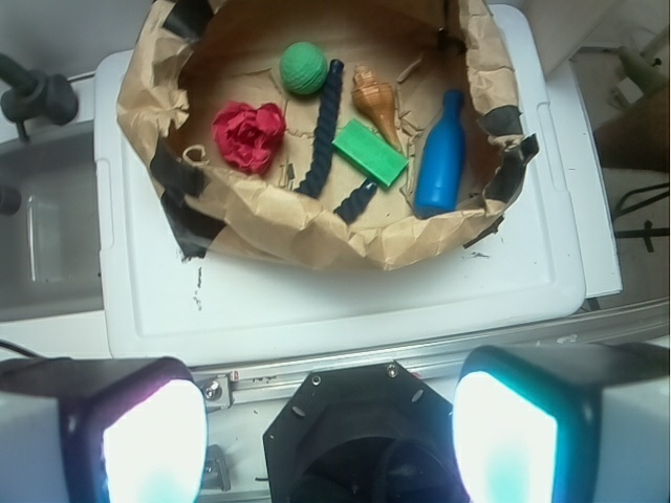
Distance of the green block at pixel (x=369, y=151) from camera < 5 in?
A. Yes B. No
B
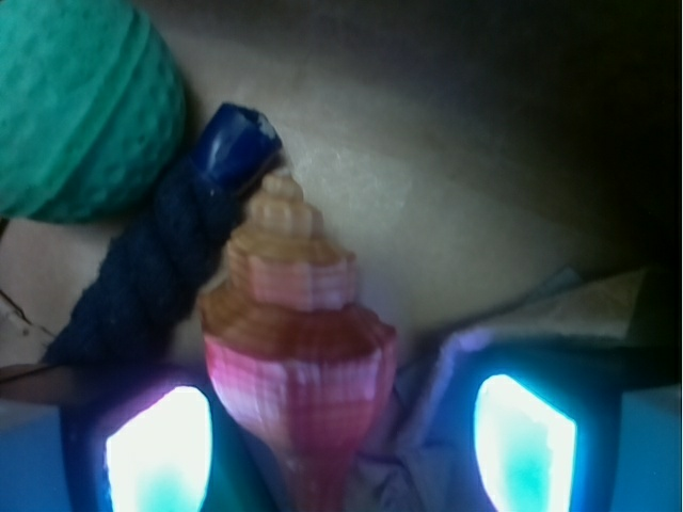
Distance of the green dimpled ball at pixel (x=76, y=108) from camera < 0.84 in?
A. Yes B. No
B
